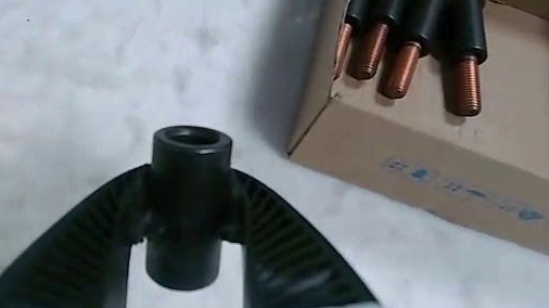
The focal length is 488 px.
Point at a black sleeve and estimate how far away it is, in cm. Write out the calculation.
Location: (188, 224)
Endpoints: (193, 126), (193, 290)
Size in the image = 290 - 126 = 164 px
Physical size ≈ 4.3 cm
Distance = focal length · physical size / size in the image = 488 · 4.3 / 164 = 12.8 cm
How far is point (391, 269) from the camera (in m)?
0.19
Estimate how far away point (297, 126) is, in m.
0.21
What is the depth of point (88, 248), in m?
0.10
